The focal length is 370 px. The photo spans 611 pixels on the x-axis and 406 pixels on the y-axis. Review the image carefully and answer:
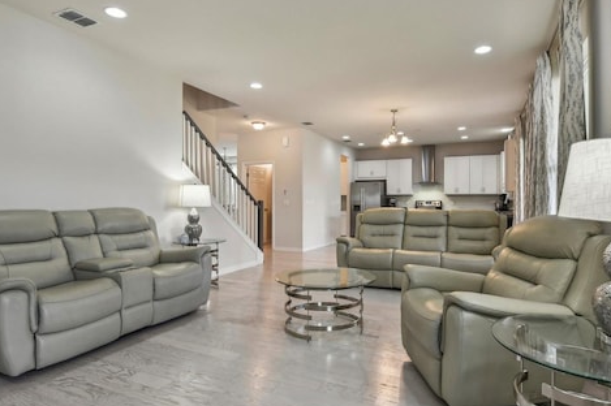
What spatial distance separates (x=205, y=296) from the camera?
149 inches

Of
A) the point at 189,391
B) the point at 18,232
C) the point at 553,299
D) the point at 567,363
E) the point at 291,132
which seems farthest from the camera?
the point at 291,132

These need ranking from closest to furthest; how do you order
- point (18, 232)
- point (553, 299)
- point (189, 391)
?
point (553, 299)
point (189, 391)
point (18, 232)

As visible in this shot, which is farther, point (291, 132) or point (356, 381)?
point (291, 132)

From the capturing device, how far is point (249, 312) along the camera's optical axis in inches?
148

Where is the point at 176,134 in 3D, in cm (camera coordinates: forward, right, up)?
(496, -167, 90)

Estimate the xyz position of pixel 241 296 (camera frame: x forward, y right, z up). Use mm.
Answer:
(4420, -737, -1092)

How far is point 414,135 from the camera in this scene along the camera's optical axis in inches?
340

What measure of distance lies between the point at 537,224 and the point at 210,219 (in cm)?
427

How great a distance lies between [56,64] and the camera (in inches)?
144

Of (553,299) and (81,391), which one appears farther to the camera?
(81,391)

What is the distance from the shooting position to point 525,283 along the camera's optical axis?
220 cm

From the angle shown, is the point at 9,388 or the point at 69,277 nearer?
the point at 9,388

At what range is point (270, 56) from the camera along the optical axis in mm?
4035

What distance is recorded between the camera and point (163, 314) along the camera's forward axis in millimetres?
3336

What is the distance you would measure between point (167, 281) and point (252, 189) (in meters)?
6.17

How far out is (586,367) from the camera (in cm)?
116

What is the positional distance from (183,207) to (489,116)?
5.49m

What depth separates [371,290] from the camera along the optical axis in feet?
15.6

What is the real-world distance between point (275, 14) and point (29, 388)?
3.15m

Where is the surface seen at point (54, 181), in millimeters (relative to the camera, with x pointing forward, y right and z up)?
(3636, -2348, 203)

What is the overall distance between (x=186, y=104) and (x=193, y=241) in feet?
9.51

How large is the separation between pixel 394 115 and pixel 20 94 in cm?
514
